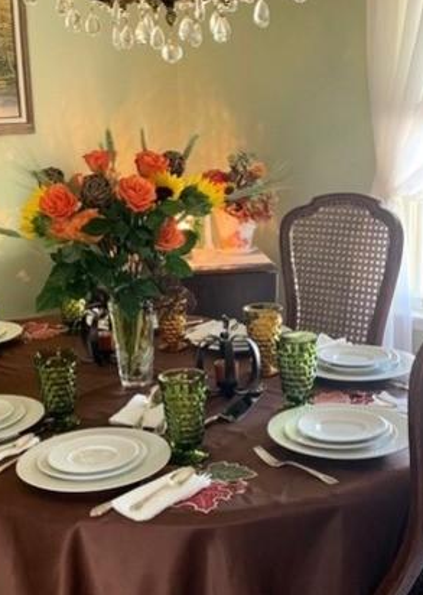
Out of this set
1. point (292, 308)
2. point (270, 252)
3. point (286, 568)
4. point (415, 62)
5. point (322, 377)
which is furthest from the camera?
point (270, 252)

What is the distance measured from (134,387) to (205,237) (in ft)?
6.23

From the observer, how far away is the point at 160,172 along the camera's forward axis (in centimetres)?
187

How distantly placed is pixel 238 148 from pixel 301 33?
640 millimetres

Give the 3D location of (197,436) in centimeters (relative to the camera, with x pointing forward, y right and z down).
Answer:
(168, -3, 28)

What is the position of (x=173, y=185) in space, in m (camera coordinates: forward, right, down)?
(1.88, -0.08, -0.25)

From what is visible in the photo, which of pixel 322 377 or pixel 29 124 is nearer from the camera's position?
pixel 322 377

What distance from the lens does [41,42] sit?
380cm

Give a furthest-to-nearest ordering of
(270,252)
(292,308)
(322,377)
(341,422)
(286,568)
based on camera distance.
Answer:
1. (270,252)
2. (292,308)
3. (322,377)
4. (341,422)
5. (286,568)

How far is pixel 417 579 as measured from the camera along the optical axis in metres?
1.63

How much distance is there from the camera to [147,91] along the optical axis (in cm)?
428

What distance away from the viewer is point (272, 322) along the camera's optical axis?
2.18 meters

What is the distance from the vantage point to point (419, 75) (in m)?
3.41

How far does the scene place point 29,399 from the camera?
76.4 inches

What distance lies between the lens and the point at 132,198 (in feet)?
5.88

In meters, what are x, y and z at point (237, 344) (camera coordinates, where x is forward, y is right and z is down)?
(2.05, 0.06, 0.11)

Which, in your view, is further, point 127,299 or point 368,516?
point 127,299

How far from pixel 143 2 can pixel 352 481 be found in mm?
1374

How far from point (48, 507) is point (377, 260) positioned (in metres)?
1.54

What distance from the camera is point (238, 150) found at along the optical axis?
4269 millimetres

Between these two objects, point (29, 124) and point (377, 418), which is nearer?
point (377, 418)

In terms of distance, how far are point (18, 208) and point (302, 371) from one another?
2.28 meters

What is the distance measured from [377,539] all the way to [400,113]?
7.63ft
